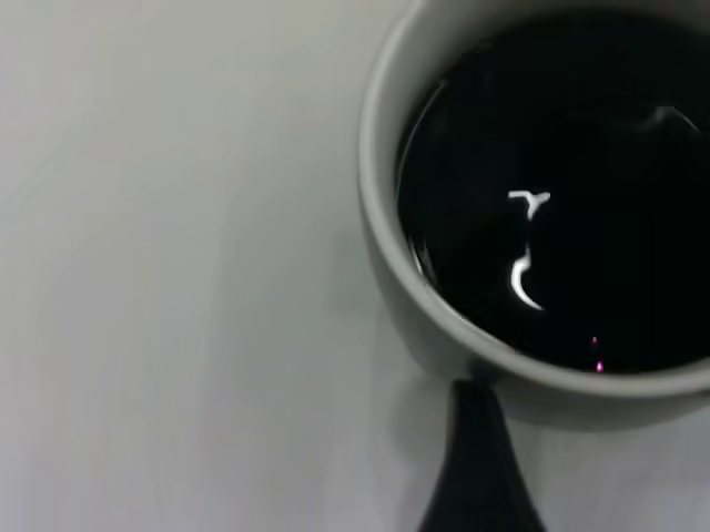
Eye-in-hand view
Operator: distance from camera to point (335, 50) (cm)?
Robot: 22.5
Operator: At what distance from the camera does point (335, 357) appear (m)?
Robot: 0.205
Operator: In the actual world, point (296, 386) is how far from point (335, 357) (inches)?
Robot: 0.6
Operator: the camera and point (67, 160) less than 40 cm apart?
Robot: yes
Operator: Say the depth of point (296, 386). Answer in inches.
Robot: 8.1
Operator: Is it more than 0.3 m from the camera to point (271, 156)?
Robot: no
